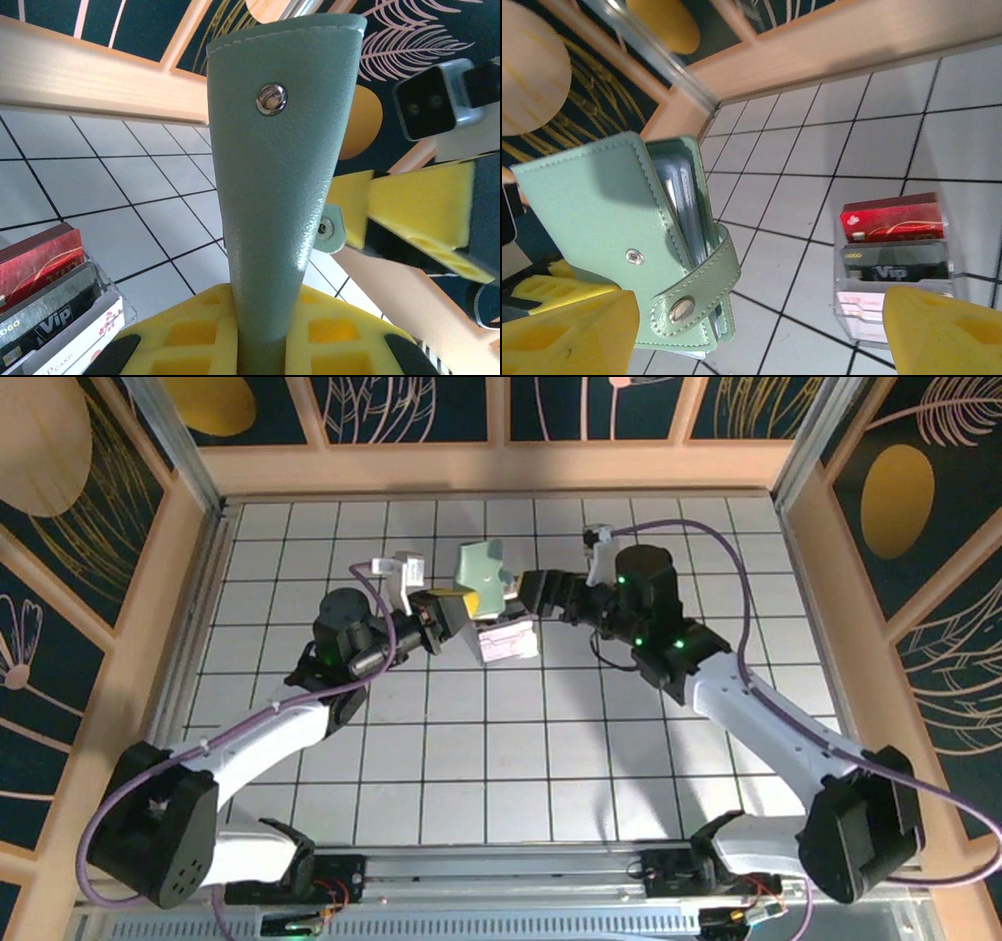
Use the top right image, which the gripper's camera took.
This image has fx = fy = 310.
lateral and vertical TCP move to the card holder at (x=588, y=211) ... Left by 0.071 meters / up by 0.007 meters.
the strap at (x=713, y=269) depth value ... 0.129 meters.
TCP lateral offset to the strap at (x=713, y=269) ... Left by 0.018 meters.
